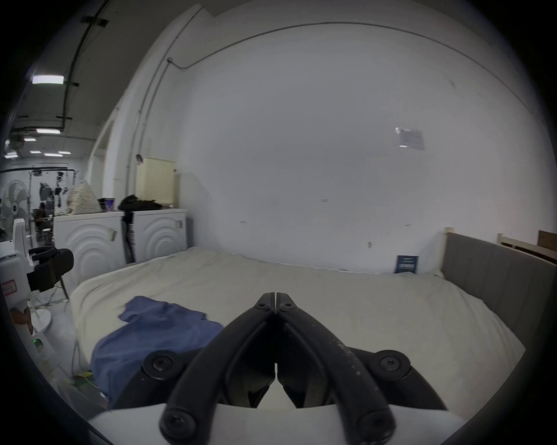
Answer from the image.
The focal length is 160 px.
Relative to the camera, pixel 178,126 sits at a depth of 160 cm.
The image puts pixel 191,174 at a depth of 154 cm.
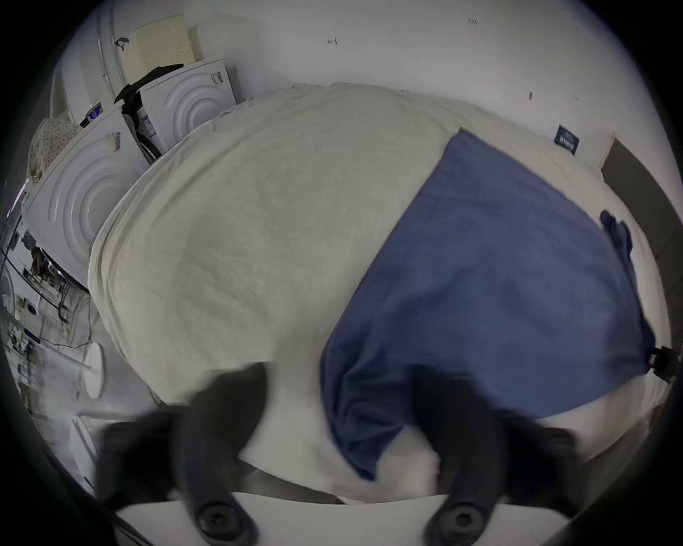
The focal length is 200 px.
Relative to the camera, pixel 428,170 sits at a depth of 23 cm.
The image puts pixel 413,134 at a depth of 29 cm.
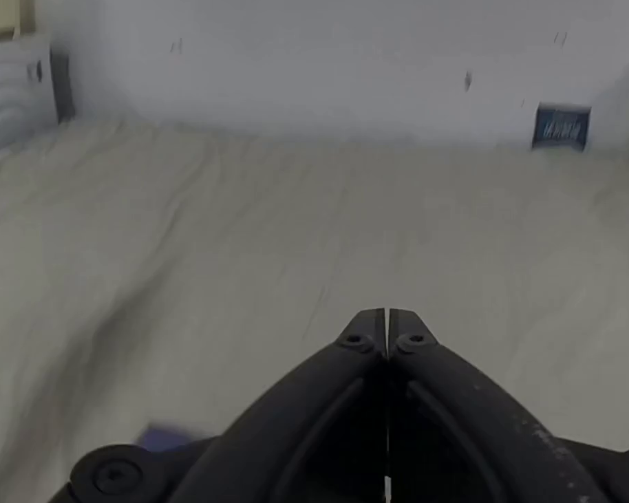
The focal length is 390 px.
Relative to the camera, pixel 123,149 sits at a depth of 99 cm.
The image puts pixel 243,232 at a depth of 63 cm.
